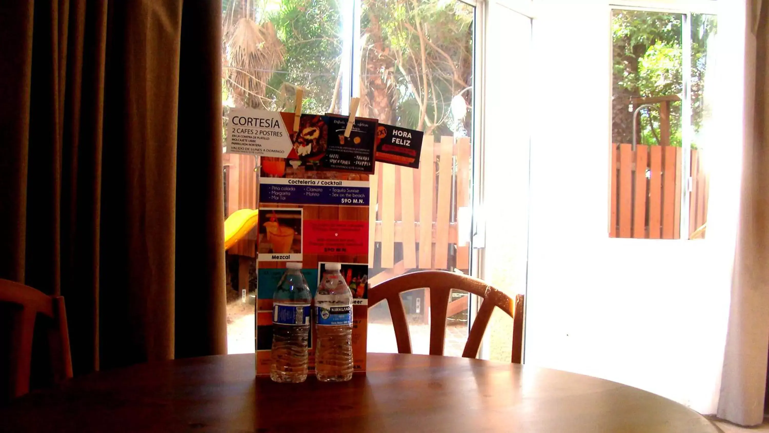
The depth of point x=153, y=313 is 161.3 cm.
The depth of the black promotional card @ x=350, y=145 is 122.8 cm.
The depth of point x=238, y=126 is 117.4 cm.
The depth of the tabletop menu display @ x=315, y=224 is 120.2 cm.
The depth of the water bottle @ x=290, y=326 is 114.8 cm.
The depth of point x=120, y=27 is 158.4 cm.
